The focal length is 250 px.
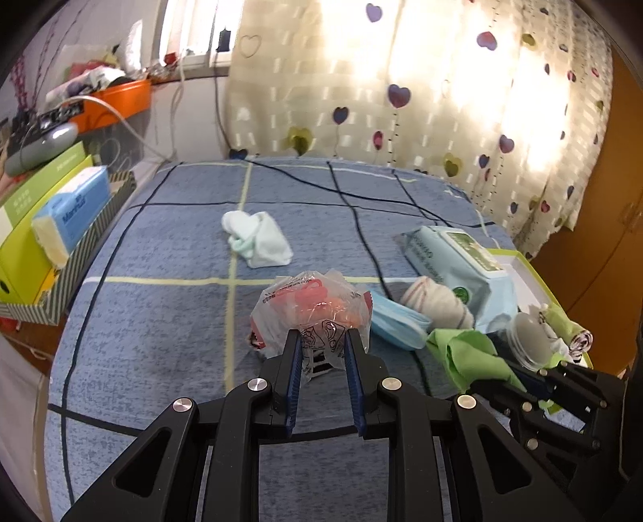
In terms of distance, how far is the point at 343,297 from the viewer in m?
0.121

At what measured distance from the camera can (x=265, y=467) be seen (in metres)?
0.130

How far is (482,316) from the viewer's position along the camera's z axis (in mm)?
215

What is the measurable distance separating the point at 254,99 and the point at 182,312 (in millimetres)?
428

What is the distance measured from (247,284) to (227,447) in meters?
0.206

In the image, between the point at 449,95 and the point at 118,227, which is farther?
the point at 449,95

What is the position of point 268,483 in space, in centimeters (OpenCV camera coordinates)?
(-3.6, 14.4, 12.2)

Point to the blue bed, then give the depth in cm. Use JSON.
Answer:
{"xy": [160, 321], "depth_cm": 19.1}

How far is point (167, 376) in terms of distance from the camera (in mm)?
158

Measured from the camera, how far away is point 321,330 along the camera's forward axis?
0.113m

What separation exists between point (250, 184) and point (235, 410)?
39.8 cm

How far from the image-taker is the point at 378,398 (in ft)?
0.241

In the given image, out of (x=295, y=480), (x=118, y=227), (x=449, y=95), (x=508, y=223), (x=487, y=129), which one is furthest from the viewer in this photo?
(x=508, y=223)

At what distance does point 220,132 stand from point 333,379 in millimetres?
571

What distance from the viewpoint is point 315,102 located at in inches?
17.03

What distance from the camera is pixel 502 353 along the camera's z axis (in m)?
0.198

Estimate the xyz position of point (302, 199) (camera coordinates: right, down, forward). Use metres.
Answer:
(-0.030, -0.120, 0.390)

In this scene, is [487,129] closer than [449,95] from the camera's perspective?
No
